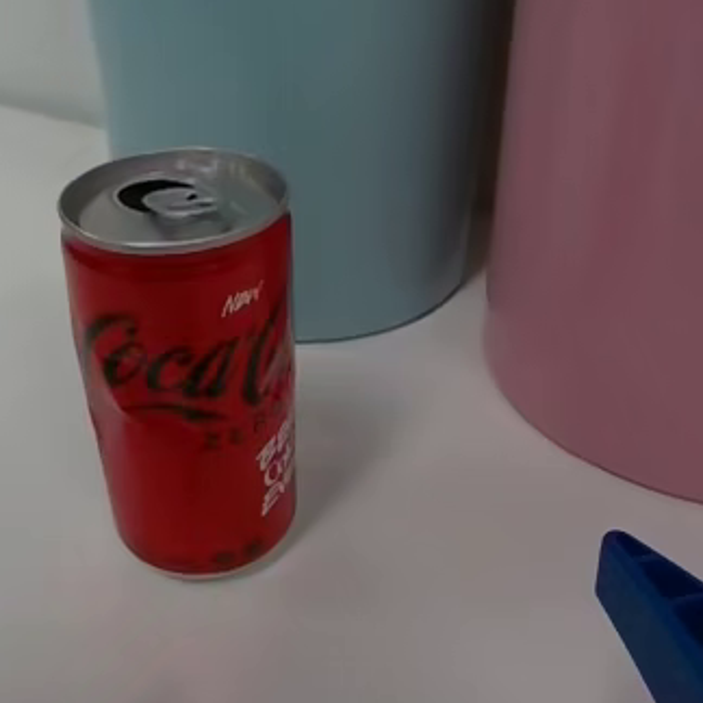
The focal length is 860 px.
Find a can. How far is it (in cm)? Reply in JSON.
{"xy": [189, 374], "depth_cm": 18.8}
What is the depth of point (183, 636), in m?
0.21
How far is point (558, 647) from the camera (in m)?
0.21
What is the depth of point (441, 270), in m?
0.33
